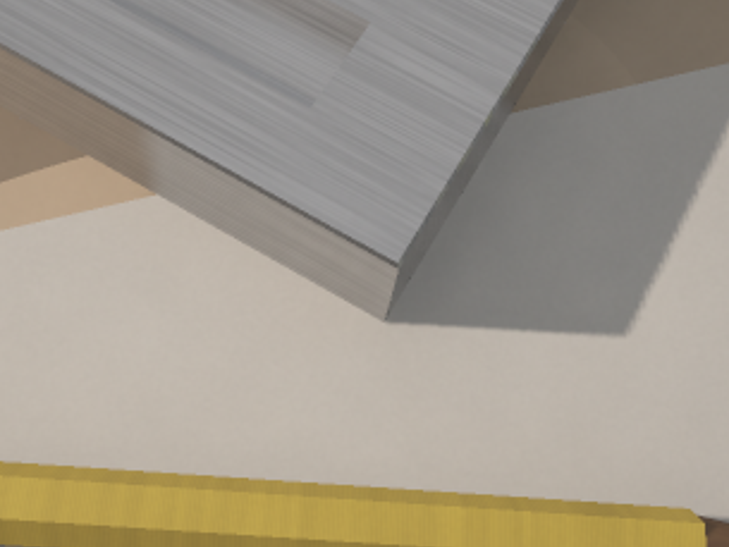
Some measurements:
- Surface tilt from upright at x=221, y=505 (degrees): 89°
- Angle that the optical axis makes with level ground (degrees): 68°
